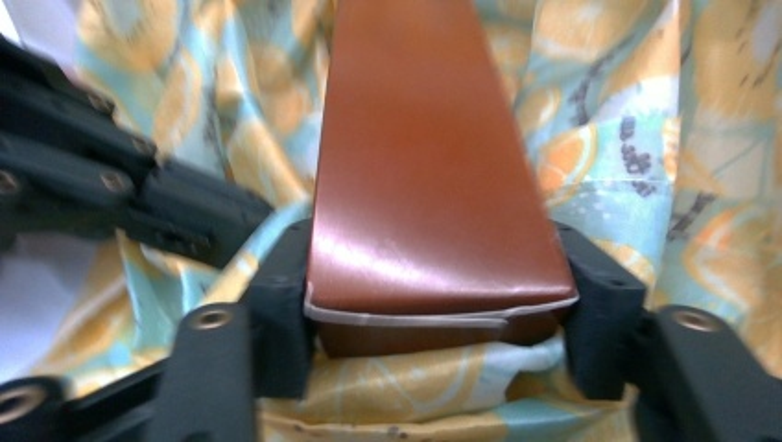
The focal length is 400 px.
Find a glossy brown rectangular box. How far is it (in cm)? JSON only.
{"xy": [425, 174], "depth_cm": 8.6}
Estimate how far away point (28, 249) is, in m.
0.15
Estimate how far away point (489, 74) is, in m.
0.11
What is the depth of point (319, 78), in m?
0.17
